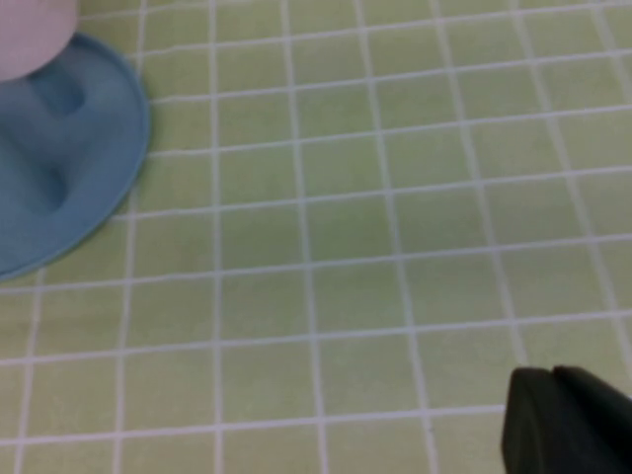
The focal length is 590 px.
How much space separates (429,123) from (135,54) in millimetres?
204

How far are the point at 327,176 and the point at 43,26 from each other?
0.17 meters

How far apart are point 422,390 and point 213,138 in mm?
196

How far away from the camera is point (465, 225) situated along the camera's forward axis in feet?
1.09

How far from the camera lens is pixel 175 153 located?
368 millimetres

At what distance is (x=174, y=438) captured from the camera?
11.39 inches

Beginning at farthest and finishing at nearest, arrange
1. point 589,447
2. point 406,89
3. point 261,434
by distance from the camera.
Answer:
point 406,89, point 261,434, point 589,447

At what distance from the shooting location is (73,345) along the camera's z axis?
0.31m

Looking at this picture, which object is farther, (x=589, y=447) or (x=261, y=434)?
(x=261, y=434)

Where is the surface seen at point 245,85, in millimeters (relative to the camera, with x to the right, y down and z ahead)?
(-41, -105, 391)

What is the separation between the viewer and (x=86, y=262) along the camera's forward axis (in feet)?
1.10

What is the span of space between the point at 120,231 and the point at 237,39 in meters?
0.16

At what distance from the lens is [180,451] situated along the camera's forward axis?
286mm

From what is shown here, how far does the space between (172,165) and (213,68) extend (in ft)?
0.26

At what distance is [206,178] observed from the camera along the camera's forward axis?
0.36 metres

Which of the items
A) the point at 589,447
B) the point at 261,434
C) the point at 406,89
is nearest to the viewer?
the point at 589,447

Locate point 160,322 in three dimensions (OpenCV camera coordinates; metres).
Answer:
(-0.078, 0.041, 0.316)

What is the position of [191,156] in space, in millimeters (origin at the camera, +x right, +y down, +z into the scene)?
(-72, -54, 366)

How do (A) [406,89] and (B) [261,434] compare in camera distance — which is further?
(A) [406,89]

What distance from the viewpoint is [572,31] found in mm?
393

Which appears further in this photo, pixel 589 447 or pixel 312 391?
pixel 312 391

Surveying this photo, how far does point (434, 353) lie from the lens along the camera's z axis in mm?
301

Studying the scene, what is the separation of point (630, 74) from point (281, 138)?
0.723 ft
